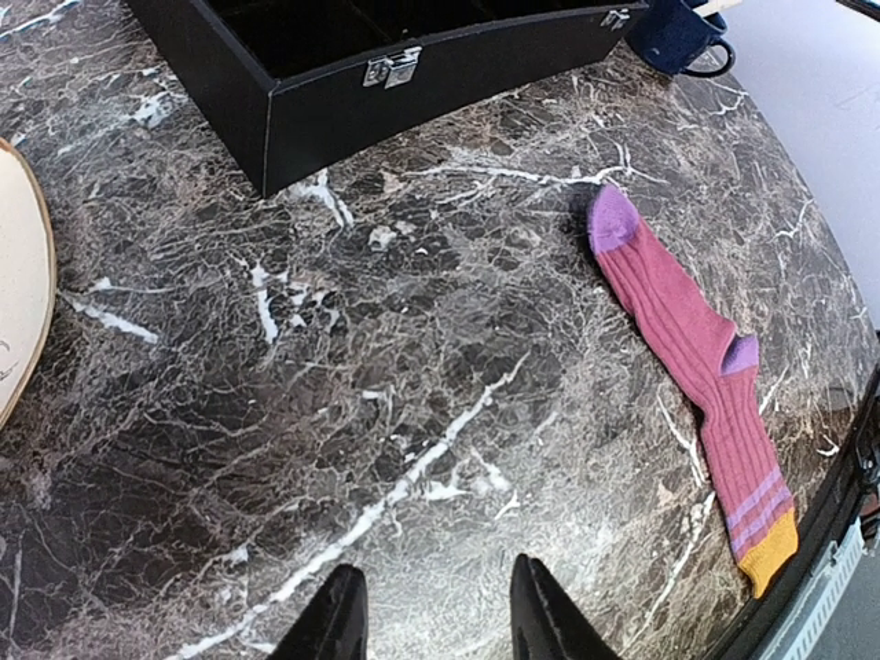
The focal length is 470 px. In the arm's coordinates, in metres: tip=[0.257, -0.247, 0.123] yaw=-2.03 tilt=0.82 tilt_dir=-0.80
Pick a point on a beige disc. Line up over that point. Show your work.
Beige disc: at (25, 230)
Going straight down, the gripper lands at: (348, 535)
Offset right in the image ≈ -0.167 m
Offset up in the image ≈ 0.119 m
Image right, in the arm's axes = (cos(yaw), sin(yaw)) = (cos(-2.03), sin(-2.03)) = (-0.443, -0.896)
Image up, in the arm's axes = (-sin(yaw), cos(yaw)) = (0.896, -0.443)
Move = offset right × image right + offset up × image up = -0.167 × (-0.443, -0.896) + 0.119 × (0.896, -0.443) = (0.181, 0.097) m
Target = tip + move = (0.257, -0.247) + (0.181, 0.097) = (0.438, -0.150) m
Distance to move = √(0.181² + 0.097²) = 0.205 m
Lined up to begin with (within 0.02 m)? 0.205 ≥ 0.02, so no
